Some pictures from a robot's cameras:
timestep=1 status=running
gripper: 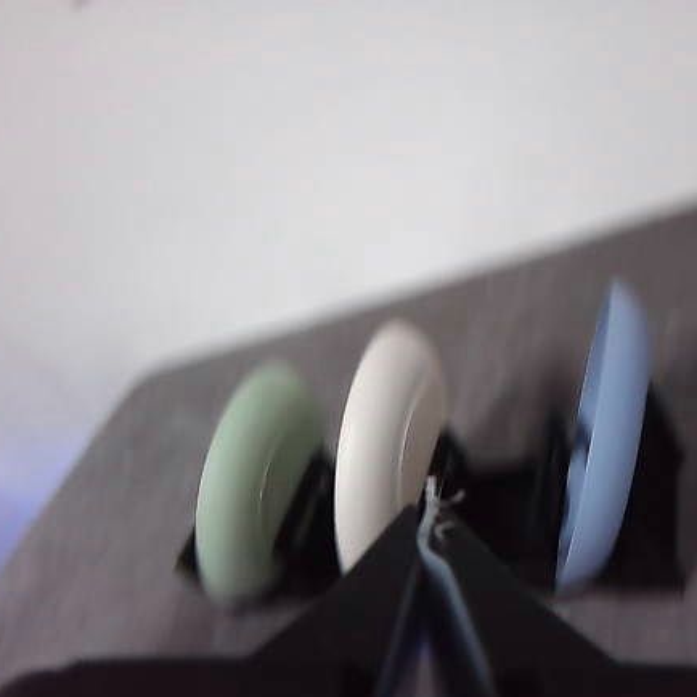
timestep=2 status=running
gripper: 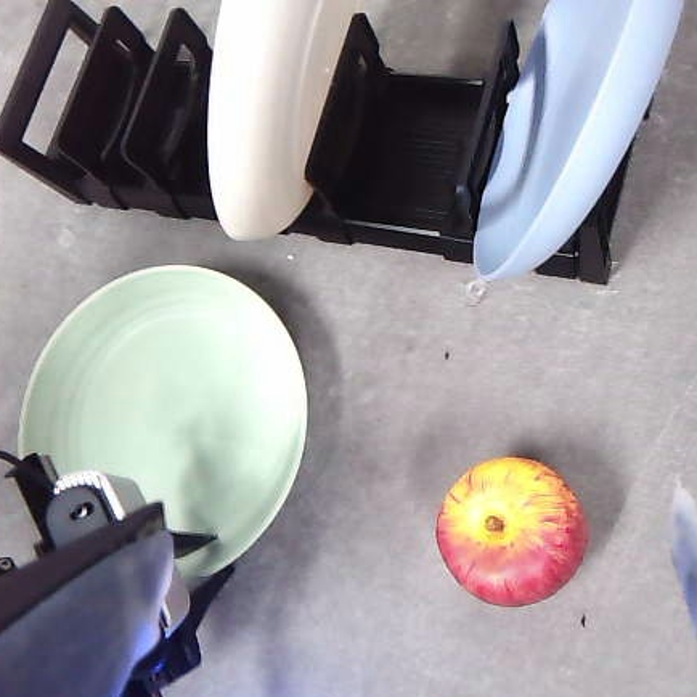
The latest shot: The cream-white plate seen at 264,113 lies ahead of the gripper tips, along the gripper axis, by 8.8 in.
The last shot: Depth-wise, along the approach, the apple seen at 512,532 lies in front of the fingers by 6.7 in.
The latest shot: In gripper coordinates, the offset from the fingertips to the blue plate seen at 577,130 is 2.2 in right, 2.4 in up and 6.9 in forward.
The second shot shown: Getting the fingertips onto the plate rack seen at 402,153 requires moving 0.6 in left, 1.6 in up and 14.7 in forward.
